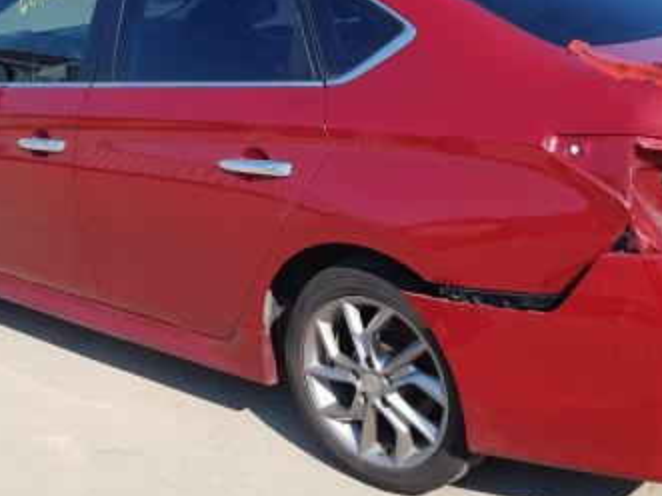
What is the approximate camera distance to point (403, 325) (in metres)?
3.22

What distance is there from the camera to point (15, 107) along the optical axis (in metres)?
4.16

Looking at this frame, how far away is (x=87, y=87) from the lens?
12.9 feet

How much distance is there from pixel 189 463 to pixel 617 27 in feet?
6.32

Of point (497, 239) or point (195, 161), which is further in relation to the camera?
point (195, 161)

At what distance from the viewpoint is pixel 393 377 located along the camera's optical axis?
10.6ft

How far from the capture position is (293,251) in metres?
3.28

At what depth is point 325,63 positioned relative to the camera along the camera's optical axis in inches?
127

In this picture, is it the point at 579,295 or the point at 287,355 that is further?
the point at 287,355

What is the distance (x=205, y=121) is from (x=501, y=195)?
111 centimetres

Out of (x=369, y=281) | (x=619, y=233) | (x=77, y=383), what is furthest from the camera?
(x=77, y=383)

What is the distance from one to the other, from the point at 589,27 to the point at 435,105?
1.71ft

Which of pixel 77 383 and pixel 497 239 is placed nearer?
pixel 497 239

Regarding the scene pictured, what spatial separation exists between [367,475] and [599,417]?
888mm

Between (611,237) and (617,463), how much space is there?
61 cm

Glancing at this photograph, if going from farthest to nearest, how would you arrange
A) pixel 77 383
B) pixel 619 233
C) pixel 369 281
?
pixel 77 383, pixel 369 281, pixel 619 233

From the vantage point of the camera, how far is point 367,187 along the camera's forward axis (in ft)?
9.96

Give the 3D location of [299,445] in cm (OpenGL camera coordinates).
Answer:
(-11, -66, -374)

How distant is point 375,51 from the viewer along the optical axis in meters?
3.13

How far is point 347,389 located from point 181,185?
841mm

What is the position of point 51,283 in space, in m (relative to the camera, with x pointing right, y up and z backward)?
(-1.08, -0.13, -4.29)

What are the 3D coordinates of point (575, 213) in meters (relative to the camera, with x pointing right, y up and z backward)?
(0.59, 0.08, -2.65)

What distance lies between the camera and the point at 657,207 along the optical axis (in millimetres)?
2622
